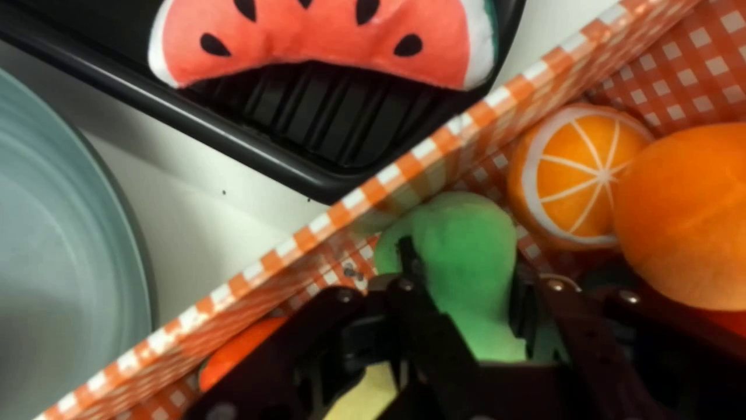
Input: Quick check: width of the round orange toy at <573, 153>? Answer in centimeters.
Output: 3.7cm
Input: Measure how far the round orange toy at <573, 153> and the pear plush toy at <459, 228> are from each other. Answer in centimeters.
Output: 4.9cm
